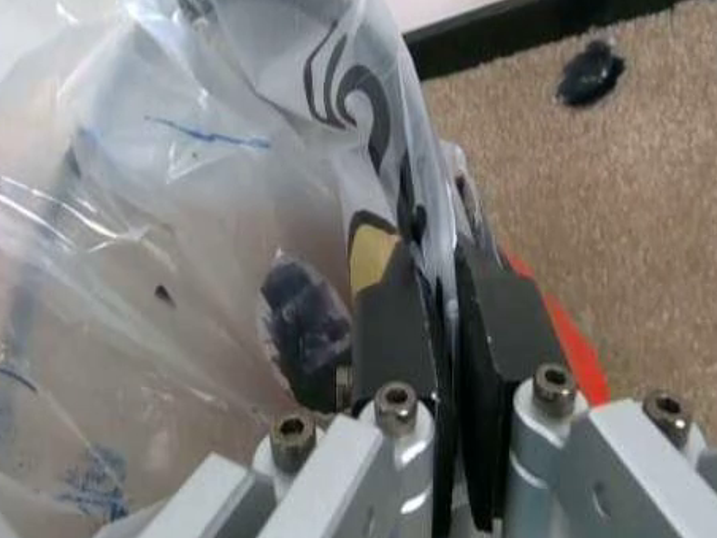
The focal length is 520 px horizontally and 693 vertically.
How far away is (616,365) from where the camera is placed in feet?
1.24

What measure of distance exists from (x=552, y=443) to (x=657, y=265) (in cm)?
36.6

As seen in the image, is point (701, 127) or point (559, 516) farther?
point (701, 127)

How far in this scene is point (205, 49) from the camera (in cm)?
16.3

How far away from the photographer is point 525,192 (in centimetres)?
45.5

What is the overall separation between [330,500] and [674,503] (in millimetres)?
42

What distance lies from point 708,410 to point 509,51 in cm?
29.7

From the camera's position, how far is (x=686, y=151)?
0.40 m

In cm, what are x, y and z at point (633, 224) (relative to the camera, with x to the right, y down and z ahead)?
(22.0, -2.7, 40.3)

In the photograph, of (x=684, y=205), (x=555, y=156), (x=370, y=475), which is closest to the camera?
(x=370, y=475)

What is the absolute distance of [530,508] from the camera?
85 millimetres

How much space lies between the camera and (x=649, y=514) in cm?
6.2

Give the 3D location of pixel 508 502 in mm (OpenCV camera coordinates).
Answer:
(26, 31, 90)

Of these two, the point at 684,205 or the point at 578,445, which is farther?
the point at 684,205

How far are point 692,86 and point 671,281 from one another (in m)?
0.13

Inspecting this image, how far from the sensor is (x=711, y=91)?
406 millimetres

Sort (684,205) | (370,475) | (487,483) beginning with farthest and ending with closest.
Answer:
(684,205), (487,483), (370,475)

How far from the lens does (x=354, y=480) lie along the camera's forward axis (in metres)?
0.07

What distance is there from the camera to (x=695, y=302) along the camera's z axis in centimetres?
36.4

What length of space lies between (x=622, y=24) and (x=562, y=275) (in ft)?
0.63

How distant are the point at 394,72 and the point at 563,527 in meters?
0.08

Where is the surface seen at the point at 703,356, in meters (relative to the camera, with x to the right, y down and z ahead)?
(0.242, 0.046, 0.351)

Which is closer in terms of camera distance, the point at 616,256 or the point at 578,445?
the point at 578,445
